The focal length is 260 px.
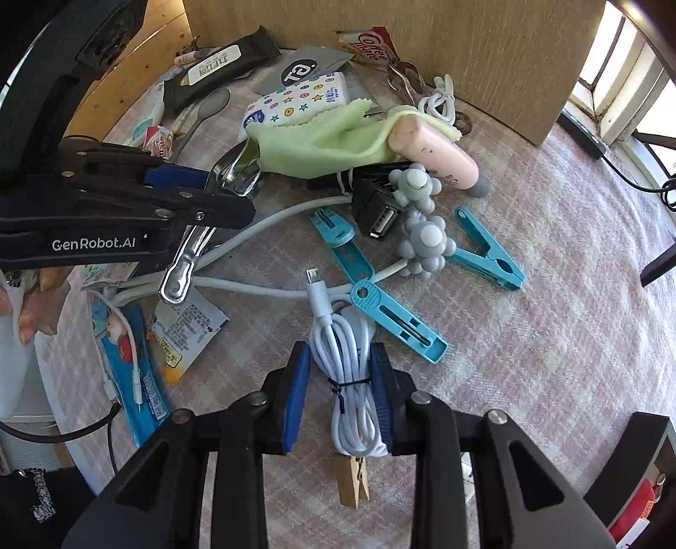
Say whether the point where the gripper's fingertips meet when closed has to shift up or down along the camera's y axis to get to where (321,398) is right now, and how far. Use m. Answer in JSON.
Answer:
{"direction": "down", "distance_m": 0.024}

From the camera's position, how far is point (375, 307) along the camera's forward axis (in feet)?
0.354

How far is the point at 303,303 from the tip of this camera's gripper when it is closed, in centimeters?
3.3

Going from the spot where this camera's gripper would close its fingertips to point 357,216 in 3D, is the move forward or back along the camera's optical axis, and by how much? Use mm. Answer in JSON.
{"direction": "back", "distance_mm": 22}

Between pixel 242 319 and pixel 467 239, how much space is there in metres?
0.134

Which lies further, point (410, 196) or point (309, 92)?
point (309, 92)

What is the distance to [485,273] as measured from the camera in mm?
120

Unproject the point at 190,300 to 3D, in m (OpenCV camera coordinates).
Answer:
(-0.093, 0.012, 0.143)

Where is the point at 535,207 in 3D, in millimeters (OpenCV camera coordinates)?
(126, -48, 127)

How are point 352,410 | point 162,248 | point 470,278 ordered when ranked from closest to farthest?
point 162,248, point 352,410, point 470,278

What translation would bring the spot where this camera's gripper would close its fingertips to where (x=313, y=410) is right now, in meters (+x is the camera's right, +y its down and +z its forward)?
(-0.015, 0.031, -0.005)

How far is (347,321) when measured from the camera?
0.116 meters

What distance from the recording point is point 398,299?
13.0 cm

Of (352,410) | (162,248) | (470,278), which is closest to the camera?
(162,248)

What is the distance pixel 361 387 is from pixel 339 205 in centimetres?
9.4

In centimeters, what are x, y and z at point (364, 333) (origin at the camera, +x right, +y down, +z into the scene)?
(1.1, 2.3, 11.3)

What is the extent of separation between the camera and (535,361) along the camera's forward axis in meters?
0.109

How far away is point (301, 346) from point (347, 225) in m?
0.060

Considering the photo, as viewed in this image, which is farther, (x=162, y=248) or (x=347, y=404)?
(x=347, y=404)

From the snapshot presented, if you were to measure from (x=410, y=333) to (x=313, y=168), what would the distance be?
0.085 metres

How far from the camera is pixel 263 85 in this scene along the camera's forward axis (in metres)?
0.189

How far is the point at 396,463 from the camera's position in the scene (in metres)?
0.111

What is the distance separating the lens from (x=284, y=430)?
0.065 m

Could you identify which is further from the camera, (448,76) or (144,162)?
(448,76)

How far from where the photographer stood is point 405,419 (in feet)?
0.225

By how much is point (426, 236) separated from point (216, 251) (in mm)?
112

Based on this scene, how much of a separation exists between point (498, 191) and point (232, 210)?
6.15 inches
